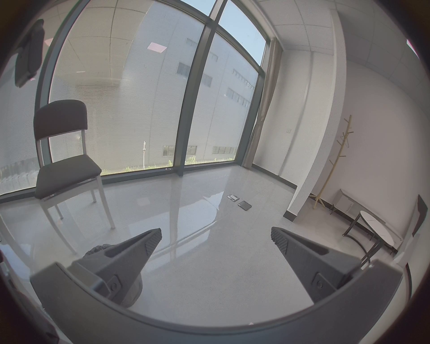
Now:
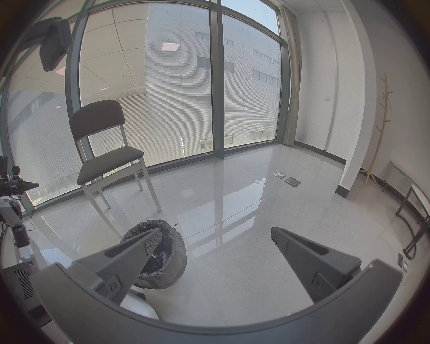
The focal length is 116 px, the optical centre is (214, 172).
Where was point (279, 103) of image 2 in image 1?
[243, 128]
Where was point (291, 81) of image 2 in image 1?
[259, 110]
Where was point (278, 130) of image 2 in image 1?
[239, 152]
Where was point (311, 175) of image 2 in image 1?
[262, 199]
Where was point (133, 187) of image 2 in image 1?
[87, 196]
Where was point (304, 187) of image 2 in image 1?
[254, 210]
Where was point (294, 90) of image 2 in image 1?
[260, 119]
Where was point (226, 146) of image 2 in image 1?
[186, 163]
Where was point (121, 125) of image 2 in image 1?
[83, 130]
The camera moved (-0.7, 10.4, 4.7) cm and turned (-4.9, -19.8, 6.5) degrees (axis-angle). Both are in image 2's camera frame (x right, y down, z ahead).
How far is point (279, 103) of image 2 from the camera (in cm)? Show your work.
Same point in image 1: (243, 128)
Lens distortion: too large to triangulate
Depth ≈ 187.1 cm
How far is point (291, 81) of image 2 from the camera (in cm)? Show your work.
Same point in image 1: (259, 110)
Lens distortion: too large to triangulate
Depth ≈ 150.4 cm
